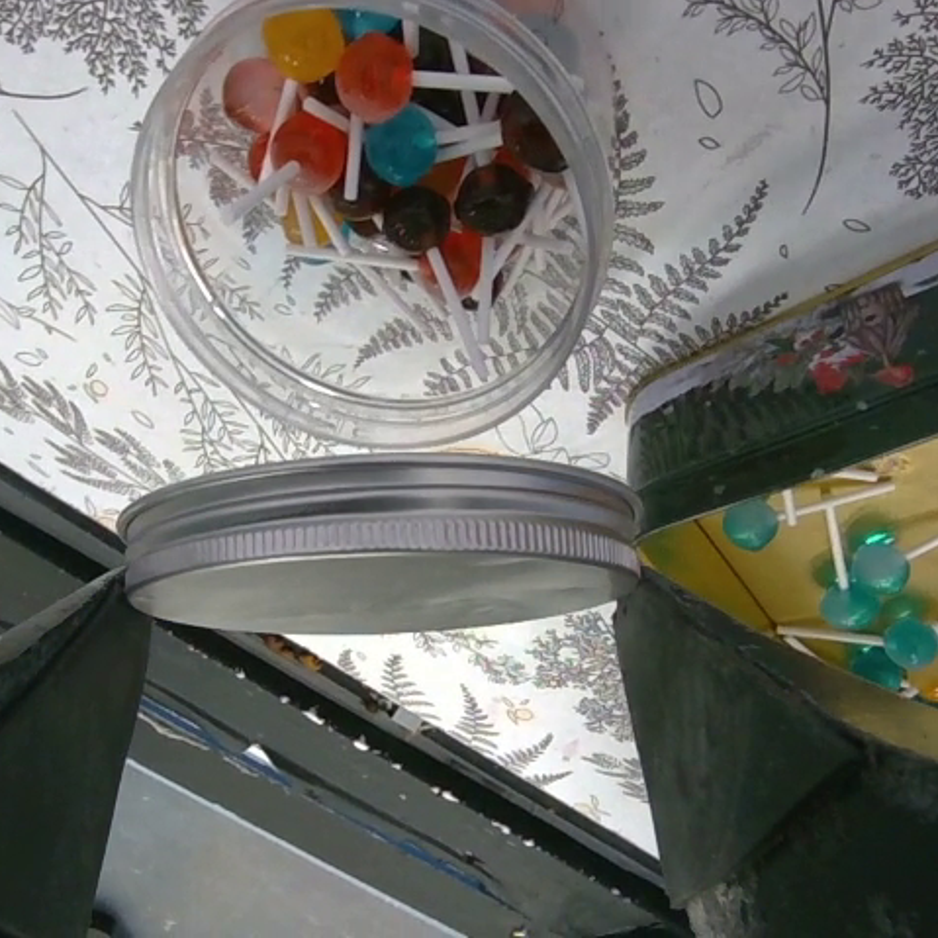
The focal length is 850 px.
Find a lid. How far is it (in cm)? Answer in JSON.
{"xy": [363, 545], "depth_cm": 10.9}
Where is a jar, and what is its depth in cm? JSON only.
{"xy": [333, 341], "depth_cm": 23.5}
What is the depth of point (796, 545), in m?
0.239
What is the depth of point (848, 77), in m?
0.164
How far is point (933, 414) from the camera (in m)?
0.151
